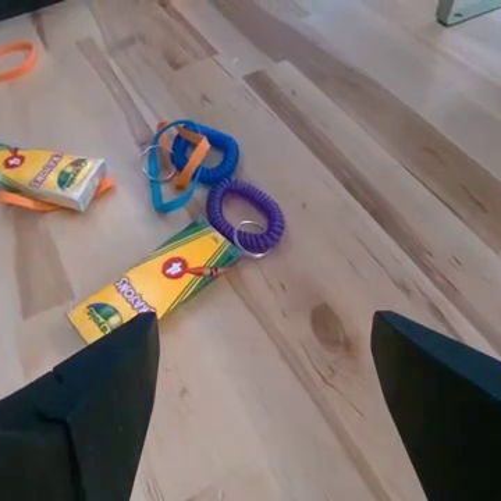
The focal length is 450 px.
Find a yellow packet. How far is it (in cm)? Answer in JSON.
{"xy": [181, 269], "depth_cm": 25.5}
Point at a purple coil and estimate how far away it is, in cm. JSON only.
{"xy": [258, 242], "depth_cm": 27.1}
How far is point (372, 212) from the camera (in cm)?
28.3
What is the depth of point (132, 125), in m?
0.35
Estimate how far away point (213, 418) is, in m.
0.22
